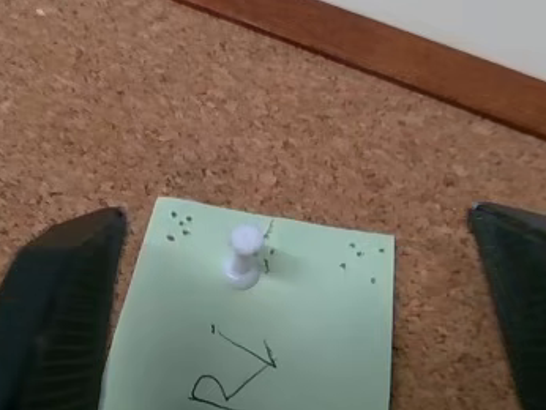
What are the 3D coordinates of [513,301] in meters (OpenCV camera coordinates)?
(0.036, 0.015, 0.096)

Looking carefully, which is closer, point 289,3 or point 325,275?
point 325,275

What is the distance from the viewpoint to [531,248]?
89 mm

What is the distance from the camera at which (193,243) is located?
12.5 cm

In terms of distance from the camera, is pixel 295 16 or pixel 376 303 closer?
pixel 376 303

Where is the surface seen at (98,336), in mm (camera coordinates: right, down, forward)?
(-25, 19, 89)

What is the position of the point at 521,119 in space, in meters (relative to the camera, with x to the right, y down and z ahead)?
(0.059, -0.020, 0.150)

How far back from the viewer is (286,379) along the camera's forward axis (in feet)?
0.37

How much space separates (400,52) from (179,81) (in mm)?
57

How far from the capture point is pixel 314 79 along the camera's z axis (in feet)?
0.50

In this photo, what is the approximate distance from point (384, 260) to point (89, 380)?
6.5cm

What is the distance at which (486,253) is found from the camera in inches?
4.16

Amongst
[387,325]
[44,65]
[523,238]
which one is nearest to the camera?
[523,238]

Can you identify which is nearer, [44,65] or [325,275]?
[325,275]

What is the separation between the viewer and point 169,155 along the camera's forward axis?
0.448 ft

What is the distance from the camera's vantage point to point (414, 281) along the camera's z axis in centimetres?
12.6

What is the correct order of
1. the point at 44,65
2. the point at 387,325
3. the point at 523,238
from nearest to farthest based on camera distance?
the point at 523,238 → the point at 387,325 → the point at 44,65

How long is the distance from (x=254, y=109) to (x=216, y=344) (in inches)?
2.28

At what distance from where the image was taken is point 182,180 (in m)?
0.13

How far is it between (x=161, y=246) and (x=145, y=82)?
0.150 ft

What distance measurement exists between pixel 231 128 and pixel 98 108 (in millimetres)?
31

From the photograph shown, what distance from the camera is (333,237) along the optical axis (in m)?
0.13

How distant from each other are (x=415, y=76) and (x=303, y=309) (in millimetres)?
69
